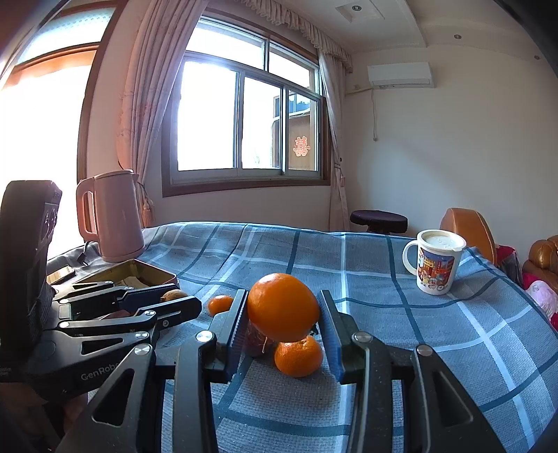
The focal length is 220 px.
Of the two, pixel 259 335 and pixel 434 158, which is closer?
pixel 259 335

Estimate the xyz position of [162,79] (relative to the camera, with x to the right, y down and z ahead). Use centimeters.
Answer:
(-66.8, -90.5, 80.4)

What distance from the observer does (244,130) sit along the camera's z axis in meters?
1.552

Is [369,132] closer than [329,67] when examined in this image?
No

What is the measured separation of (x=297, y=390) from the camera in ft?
0.529

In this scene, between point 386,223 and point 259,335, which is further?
point 386,223

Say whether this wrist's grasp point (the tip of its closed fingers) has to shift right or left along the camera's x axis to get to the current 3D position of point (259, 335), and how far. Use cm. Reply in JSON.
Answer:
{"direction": "left", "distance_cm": 2.2}

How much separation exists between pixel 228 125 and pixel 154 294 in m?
1.615

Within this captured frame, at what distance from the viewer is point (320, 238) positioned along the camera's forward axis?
463 mm

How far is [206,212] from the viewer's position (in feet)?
4.533

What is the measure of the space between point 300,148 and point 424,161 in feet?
4.506

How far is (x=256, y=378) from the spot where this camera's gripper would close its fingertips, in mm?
112

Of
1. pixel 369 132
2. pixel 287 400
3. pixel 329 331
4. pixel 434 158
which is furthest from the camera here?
pixel 369 132

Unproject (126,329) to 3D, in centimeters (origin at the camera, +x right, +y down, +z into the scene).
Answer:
(-9.0, 5.2, 9.2)

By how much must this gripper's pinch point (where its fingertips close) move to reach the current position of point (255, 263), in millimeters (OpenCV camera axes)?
(-53, 10, 296)

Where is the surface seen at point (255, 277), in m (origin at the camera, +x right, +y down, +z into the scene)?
(-0.047, 0.068, 0.385)

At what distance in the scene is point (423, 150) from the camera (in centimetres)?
178.5

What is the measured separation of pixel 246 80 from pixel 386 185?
1835mm

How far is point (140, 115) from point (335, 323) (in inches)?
50.36

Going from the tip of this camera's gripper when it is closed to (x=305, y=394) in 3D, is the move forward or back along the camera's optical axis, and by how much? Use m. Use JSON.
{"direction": "forward", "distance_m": 0.027}

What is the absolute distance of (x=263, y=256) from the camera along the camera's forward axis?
44.1cm

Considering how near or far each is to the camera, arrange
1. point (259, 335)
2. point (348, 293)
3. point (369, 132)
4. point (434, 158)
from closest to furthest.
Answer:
point (259, 335), point (348, 293), point (434, 158), point (369, 132)

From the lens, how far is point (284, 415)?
0.134m

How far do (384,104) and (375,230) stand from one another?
1524 mm

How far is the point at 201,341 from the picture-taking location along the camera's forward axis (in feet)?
0.237

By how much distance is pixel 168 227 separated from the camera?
1.808 ft

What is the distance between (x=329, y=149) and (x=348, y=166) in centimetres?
36.6
